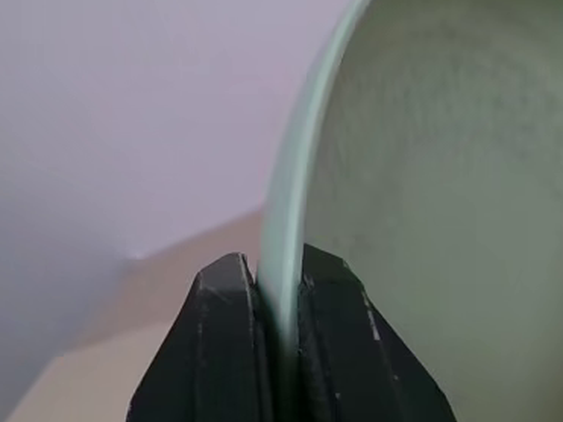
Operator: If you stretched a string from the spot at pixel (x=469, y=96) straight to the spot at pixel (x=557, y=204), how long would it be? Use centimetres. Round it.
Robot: Roughly 5cm.
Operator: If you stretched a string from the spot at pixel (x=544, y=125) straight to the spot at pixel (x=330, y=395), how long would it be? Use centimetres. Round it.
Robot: Roughly 15cm.
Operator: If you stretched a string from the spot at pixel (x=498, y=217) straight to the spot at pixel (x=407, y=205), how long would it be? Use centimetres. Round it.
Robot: Roughly 4cm.
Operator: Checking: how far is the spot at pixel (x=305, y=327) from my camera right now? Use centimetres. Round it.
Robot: Roughly 7cm.
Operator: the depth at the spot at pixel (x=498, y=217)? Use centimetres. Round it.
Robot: Roughly 18cm.
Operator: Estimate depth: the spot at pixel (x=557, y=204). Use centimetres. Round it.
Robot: Roughly 20cm.
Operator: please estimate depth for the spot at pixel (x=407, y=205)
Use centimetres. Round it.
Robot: Roughly 15cm.
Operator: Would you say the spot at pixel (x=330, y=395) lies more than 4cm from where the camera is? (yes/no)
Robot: Yes.
